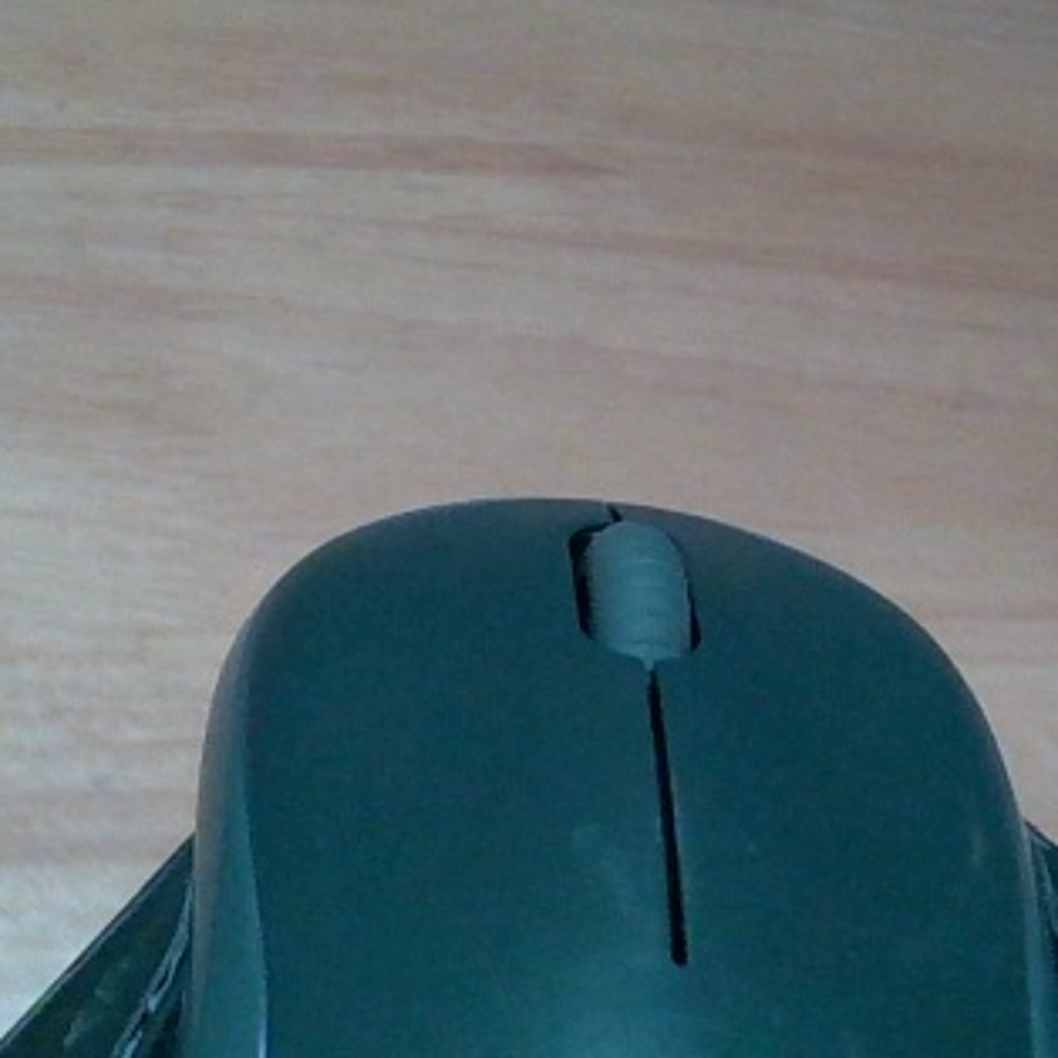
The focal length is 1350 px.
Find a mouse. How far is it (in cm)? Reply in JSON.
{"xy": [621, 1032], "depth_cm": 7.2}
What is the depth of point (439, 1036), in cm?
7.1
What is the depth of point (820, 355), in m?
0.197
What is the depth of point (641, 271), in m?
0.204
